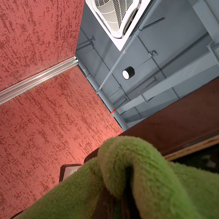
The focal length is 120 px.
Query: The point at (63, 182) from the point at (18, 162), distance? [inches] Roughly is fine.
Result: 24
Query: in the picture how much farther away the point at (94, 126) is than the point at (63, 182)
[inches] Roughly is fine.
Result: 24
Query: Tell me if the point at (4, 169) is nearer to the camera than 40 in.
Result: yes
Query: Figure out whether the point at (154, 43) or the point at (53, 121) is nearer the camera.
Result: point at (53, 121)
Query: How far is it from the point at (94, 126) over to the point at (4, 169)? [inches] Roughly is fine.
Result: 16
